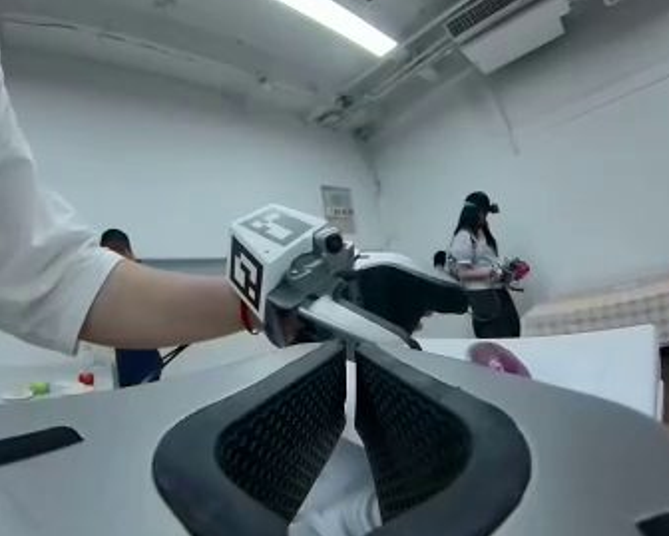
<question>Let me know whether point [202, 30] is farther from the camera than 0.83 metres. Answer yes or no.</question>
<answer>yes</answer>
<question>Let me know whether point [192, 230] is farther from the camera than 1 metre. Answer yes or no.</question>
<answer>yes</answer>
<question>Let me know whether point [576, 206] is farther from the camera than 1.1 metres. Answer yes or no.</question>
<answer>yes</answer>
<question>Let me know whether point [441, 305] is farther from the camera than 0.2 metres. Answer yes or no.</question>
<answer>yes</answer>
<question>Let me know whether point [243, 80] is farther from the camera than 5 metres. Answer yes or no.</question>
<answer>no</answer>
<question>Let me know whether point [568, 122] is farther from the camera than 4.5 metres. Answer yes or no.</question>
<answer>no</answer>
<question>Depth estimate for point [389, 266], please. [m]</question>
<answer>0.27 metres</answer>
<question>Tell me how far it is between point [243, 80] and point [202, 30]. [m]</question>
<answer>0.58 metres</answer>
